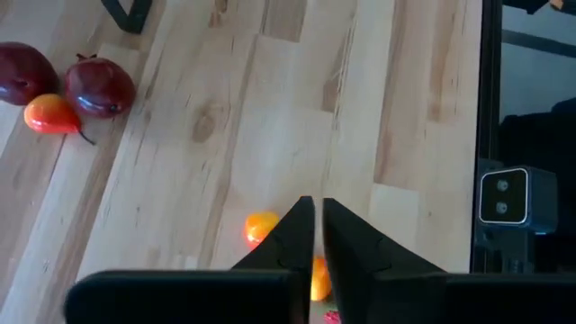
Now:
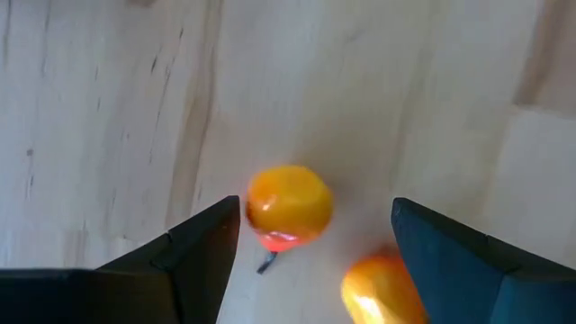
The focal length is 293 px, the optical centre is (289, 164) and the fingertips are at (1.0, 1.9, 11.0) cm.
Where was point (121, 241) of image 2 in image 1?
[178, 255]
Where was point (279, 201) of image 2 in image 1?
[260, 226]
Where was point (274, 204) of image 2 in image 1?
[257, 227]
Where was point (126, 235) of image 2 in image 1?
[181, 251]
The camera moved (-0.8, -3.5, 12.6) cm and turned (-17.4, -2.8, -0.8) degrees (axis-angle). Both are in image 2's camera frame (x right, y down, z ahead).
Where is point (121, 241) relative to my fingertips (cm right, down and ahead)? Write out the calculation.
Match in image 1: (178, 255)
Lens distortion: small
Corrected for the turn = (178, 255) rotated by (17.4, 2.8, 0.8) degrees = (198, 161)
Disparity in y = 161 − 241 = -80 px
Pixels from centre = 161 − 164 = -3 px
Depth = (focal length × move down − pixels from centre × move ahead) / disparity = (293 × (-3.5) − (-3) × 12.6) / (-80) = (-1025.5 − (-37.8)) / (-80) = -987.7 / (-80) = 12.3 cm
Right of the camera = (x − centre x) × depth / focal length = (121 − 289) × 12.3 / 293 = -7.1 cm
Down from the camera = (y − centre y) × depth / focal length = (241 − 164) × 12.3 / 293 = 3.2 cm
Offset = (right, down, depth) − fingertips = (-7.1, 3.2, 12.3) − (1.0, 1.9, 11.0) = (-8.1, 1.3, 1.3) cm
If I closed now, would that point be between the fingertips? no
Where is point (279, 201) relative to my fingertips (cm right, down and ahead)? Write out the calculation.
Match in image 1: (260, 226)
Lens distortion: small
Corrected for the turn = (260, 226) rotated by (17.4, 2.8, 0.8) degrees = (275, 136)
Disparity in y = 136 − 201 = -65 px
Pixels from centre = 136 − 164 = -28 px
Depth = (focal length × move down − pixels from centre × move ahead) / disparity = (293 × (-3.5) − (-28) × 12.6) / (-65) = (-1025.5 − (-352.8)) / (-65) = -672.7 / (-65) = 10.3 cm
Right of the camera = (x − centre x) × depth / focal length = (279 − 289) × 10.3 / 293 = -0.4 cm
Down from the camera = (y − centre y) × depth / focal length = (201 − 164) × 10.3 / 293 = 1.3 cm
Offset = (right, down, depth) − fingertips = (-0.4, 1.3, 10.3) − (1.0, 1.9, 11.0) = (-1.4, -0.6, -0.7) cm
If I closed now, would that point be between the fingertips? yes
